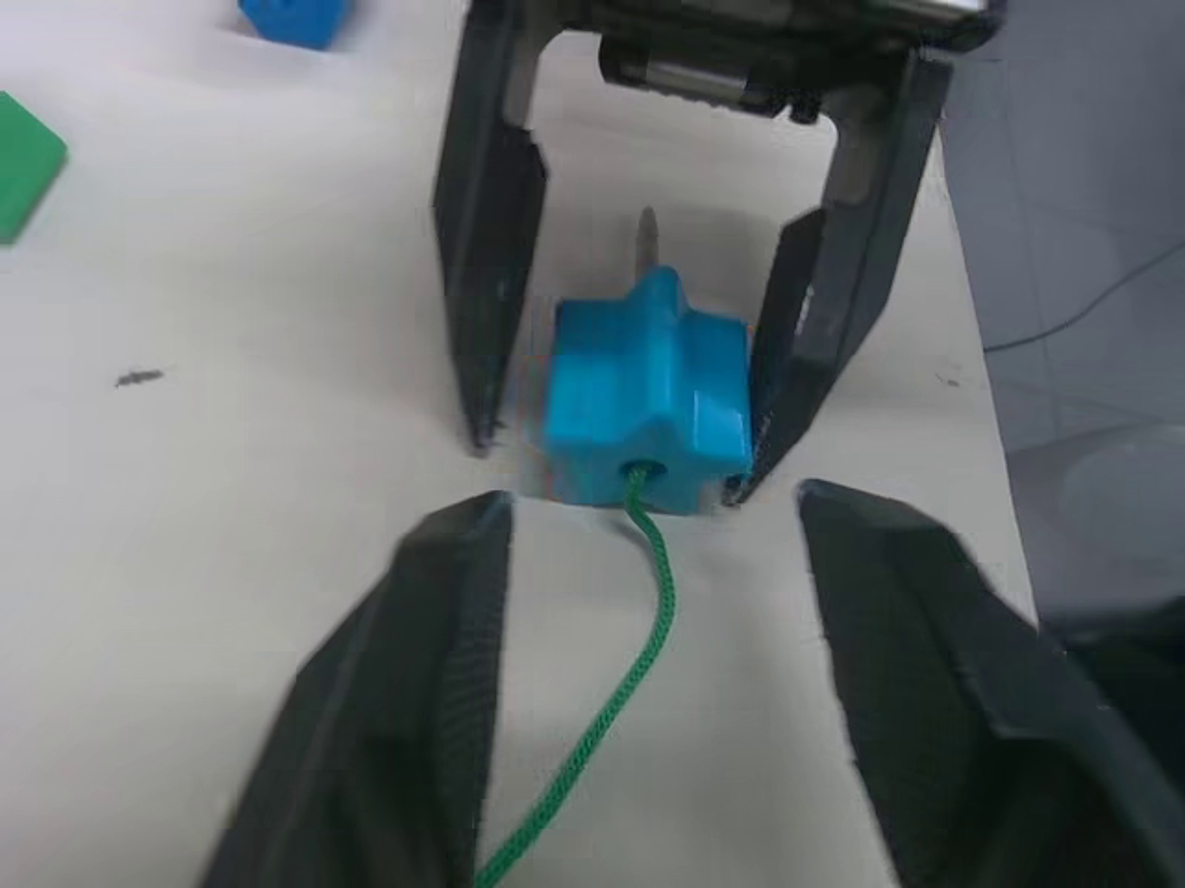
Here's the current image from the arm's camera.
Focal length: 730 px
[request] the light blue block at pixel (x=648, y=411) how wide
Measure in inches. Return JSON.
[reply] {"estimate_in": 1.3}
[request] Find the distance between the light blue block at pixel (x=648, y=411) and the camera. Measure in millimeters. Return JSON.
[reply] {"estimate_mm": 107}
